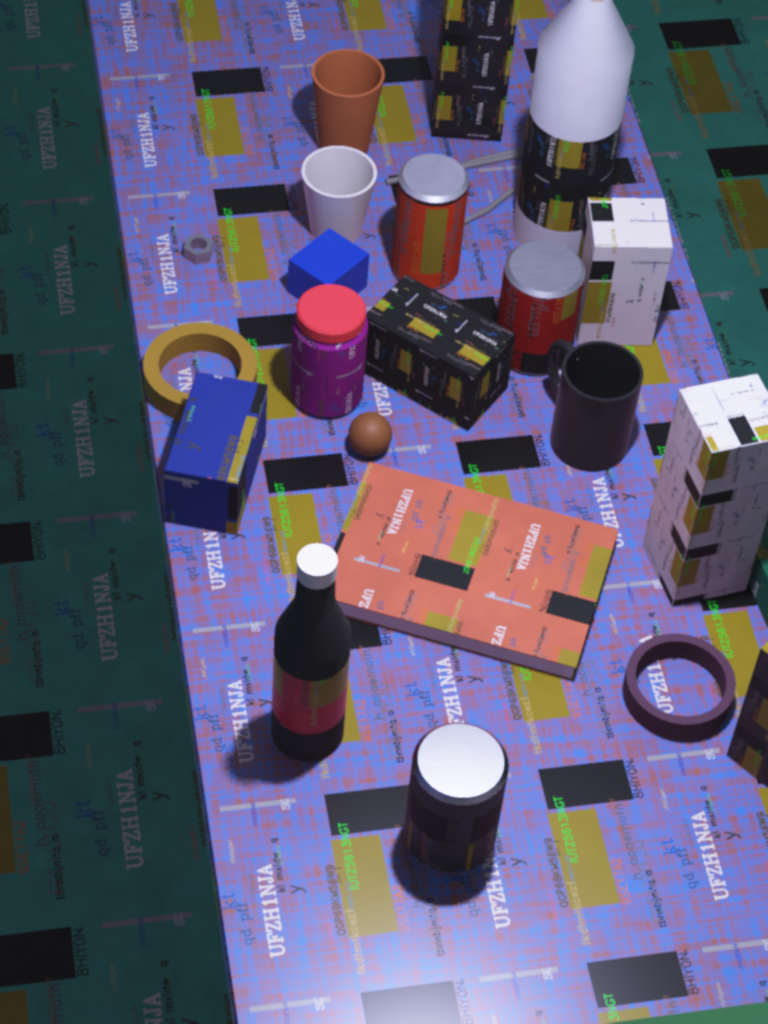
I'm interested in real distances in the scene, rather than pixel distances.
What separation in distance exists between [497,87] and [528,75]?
134mm

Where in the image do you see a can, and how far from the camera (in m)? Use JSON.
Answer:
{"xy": [540, 301], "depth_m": 2.081}

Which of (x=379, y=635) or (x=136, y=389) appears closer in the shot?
(x=379, y=635)

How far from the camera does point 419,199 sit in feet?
6.991

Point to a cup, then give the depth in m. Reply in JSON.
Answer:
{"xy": [346, 97], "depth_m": 2.246}

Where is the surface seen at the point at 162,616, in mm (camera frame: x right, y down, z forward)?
(-289, 137, 3017)

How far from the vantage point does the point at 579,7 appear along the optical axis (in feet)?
6.753

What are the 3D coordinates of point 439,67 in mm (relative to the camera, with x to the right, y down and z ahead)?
(55, -440, 2289)

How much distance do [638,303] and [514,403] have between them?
0.490 ft

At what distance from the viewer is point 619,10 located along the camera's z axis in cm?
385.0

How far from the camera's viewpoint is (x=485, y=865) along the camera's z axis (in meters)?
1.829

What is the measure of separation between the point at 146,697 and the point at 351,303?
1020 mm

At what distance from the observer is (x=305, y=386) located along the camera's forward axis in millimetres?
2084

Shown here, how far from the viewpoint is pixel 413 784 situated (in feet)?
5.790

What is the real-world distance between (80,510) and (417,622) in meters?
1.253

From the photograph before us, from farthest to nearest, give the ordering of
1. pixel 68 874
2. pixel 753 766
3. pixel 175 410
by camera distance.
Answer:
pixel 68 874 > pixel 175 410 > pixel 753 766

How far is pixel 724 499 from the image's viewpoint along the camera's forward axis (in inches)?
74.68

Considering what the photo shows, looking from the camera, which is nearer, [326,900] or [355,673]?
[326,900]

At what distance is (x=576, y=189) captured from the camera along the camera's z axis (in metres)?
2.185
